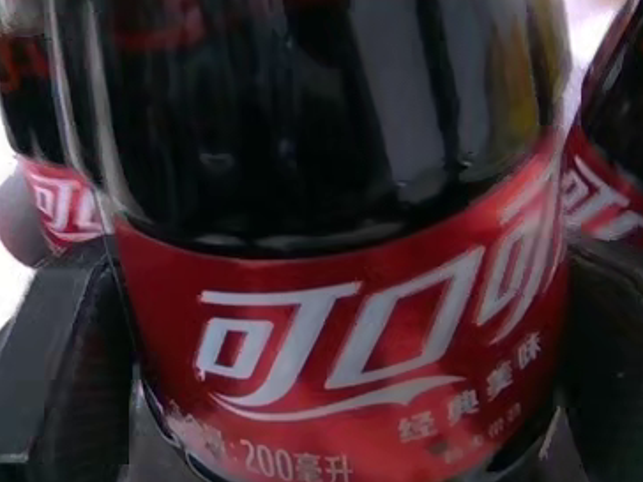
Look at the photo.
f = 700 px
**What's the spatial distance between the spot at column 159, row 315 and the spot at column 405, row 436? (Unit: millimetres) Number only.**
26

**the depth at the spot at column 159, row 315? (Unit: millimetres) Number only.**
66

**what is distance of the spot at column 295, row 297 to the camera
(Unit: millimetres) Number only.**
59

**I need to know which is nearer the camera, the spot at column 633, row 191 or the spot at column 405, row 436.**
spot at column 405, row 436

